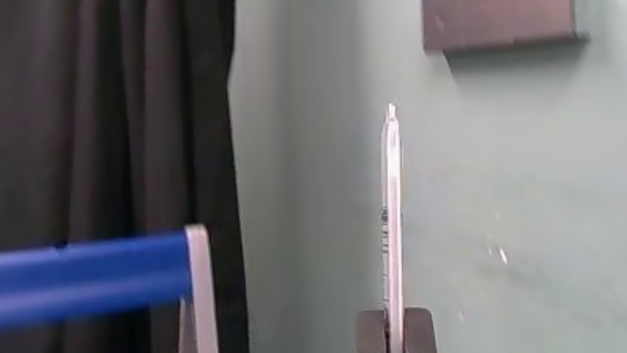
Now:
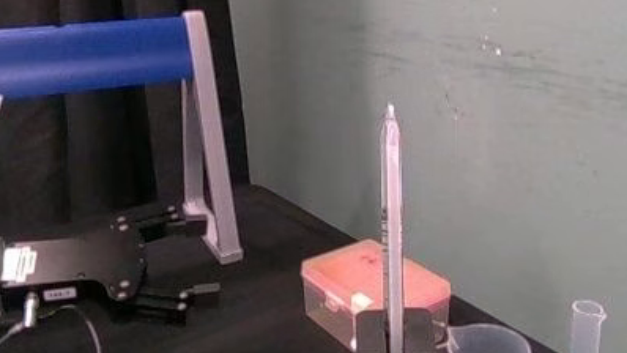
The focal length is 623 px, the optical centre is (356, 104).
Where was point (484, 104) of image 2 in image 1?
[491, 309]
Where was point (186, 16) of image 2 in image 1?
[188, 233]
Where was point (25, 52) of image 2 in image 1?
[26, 278]
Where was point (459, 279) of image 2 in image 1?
out of view
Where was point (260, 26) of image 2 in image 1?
[268, 198]
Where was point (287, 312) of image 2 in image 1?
out of view
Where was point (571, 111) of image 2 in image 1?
[579, 327]
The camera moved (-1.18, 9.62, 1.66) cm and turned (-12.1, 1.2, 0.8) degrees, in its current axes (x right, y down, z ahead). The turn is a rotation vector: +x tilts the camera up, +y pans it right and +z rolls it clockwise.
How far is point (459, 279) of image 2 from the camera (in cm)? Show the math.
In image 1: out of view, so can't triangulate
Depth by eye ≈ 101.0 cm
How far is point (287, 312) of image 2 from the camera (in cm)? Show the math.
In image 1: out of view, so can't triangulate
Depth by eye ≈ 59.2 cm
